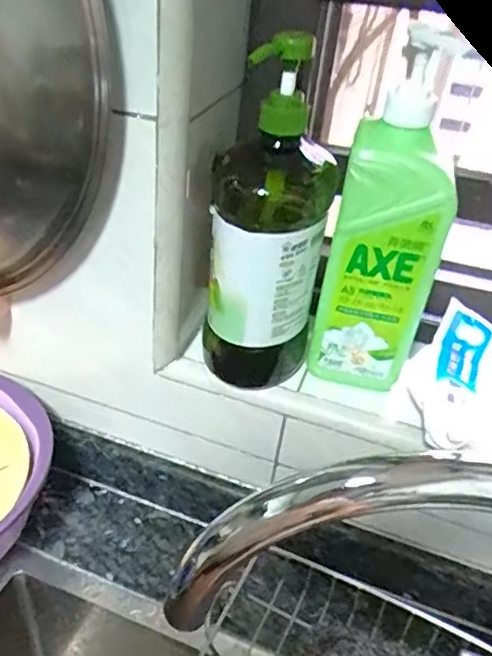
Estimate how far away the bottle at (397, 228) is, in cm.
47.4
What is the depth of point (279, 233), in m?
0.436
